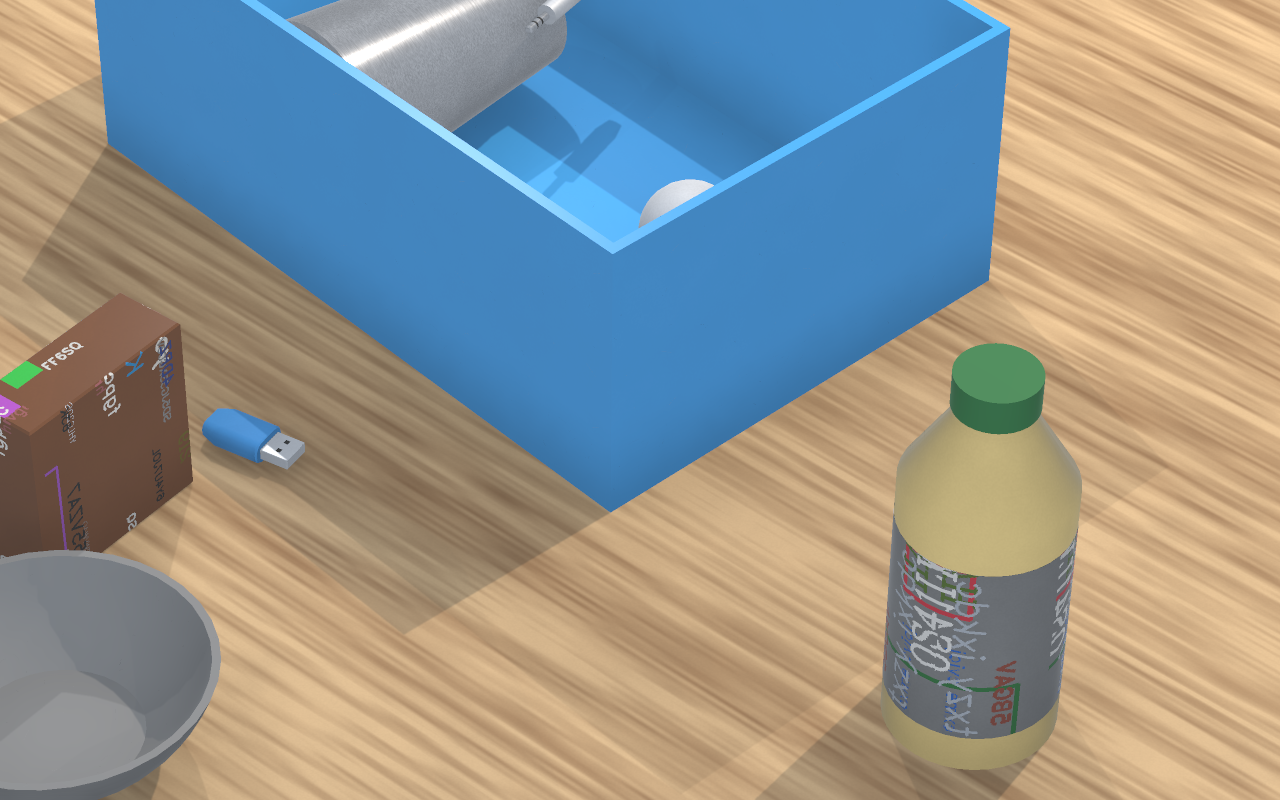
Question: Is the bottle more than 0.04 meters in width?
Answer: yes

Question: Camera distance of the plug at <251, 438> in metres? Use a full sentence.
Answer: From where the picture was taken, the plug at <251, 438> is about 1.49 meters away.

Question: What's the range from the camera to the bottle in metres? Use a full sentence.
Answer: The estimated depth of the bottle from the camera is 1.32 meters.

